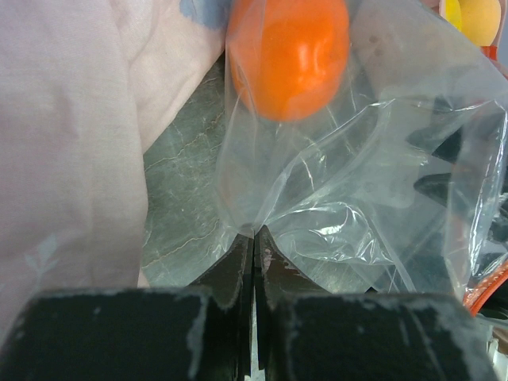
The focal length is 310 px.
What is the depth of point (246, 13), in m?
0.166
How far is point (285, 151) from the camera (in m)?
0.210
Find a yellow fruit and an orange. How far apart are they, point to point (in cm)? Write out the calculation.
Yellow fruit: pixel (480, 13), depth ≈ 30.5 cm
Orange: pixel (288, 45), depth ≈ 16.6 cm
Difference in the image plane ≈ 22.7 cm
Depth difference = 30.5 - 16.6 = 13.9 cm
Total distance = √(difference in the image plane² + depth difference²) = √(22.7² + 13.9²) = 26.6 cm
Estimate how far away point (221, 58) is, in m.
0.191
